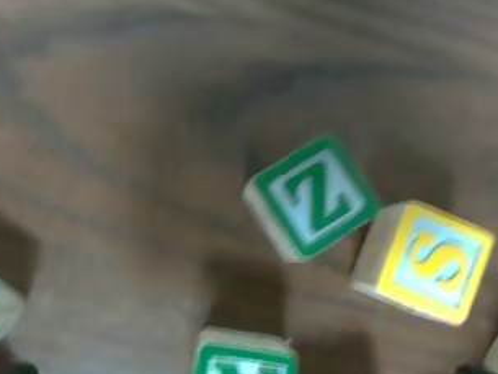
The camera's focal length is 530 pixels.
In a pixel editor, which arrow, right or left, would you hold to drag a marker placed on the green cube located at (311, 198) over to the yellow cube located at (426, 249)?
Right

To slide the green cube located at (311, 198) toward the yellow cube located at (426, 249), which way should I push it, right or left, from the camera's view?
Right

